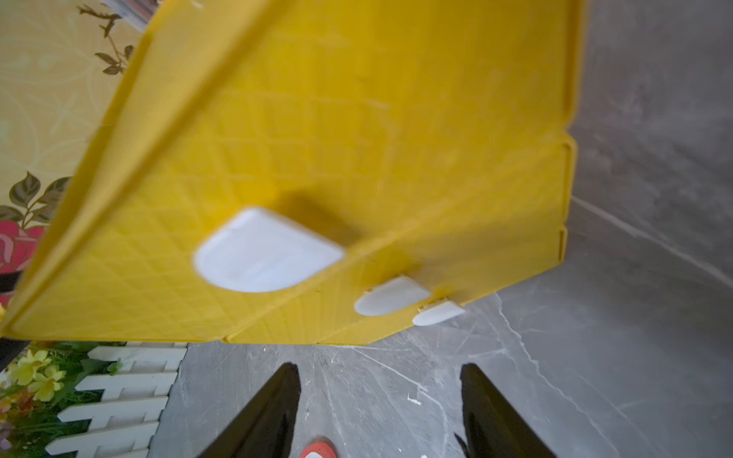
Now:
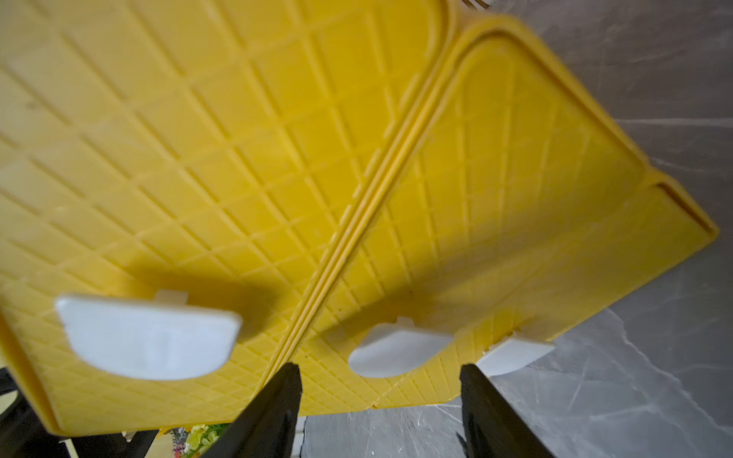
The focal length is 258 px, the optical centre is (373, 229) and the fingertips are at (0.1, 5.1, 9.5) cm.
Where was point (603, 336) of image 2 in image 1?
[489, 308]
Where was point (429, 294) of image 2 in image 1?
[423, 263]
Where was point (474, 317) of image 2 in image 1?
[439, 285]
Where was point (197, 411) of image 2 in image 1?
[182, 326]
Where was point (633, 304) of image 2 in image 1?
[509, 293]
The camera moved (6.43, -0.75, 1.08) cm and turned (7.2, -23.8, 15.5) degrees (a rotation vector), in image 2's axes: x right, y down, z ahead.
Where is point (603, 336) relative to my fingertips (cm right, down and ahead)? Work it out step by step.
Same point in image 1: (489, 308)
Lens distortion: small
Corrected for the turn = (489, 308) rotated by (-7.2, 23.8, -15.5) degrees = (706, 316)
Disparity in x = 706 − 603 = 103 px
Pixels from centre = 706 − 373 = 333 px
Depth = (focal length × move right − pixels from centre × move ahead) ÷ disparity = (258 × 6.43 − 333 × 1.08) ÷ 103 = (1658.94 − 359.64) ÷ 103 = 1299.3 ÷ 103 = 12.6 cm
Right of the camera ≈ 11.2 cm
Down from the camera ≈ 4.9 cm
From the fingertips = (right, down, depth) − fingertips = (11.2, 4.9, 12.6) − (0.1, 5.1, 9.5) = (11.1, -0.2, 3.1) cm
Would the fingertips close on that exact spot? no
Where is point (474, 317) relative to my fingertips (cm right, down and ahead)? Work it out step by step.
Same point in image 1: (439, 285)
Lens distortion: small
Corrected for the turn = (439, 285) rotated by (-7.2, 23.8, -15.5) degrees = (603, 296)
Disparity in x = 603 − 474 = 129 px
Pixels from centre = 603 − 373 = 230 px
Depth = (focal length × move right − pixels from centre × move ahead) ÷ disparity = (258 × 6.43 − 230 × 1.08) ÷ 129 = (1658.94 − 248.4) ÷ 129 = 1410.54 ÷ 129 = 10.9 cm
Right of the camera ≈ 4.3 cm
Down from the camera ≈ 3.4 cm
From the fingertips = (right, down, depth) − fingertips = (4.3, 3.4, 10.9) − (0.1, 5.1, 9.5) = (4.2, -1.7, 1.4) cm
Would the fingertips close on that exact spot? no
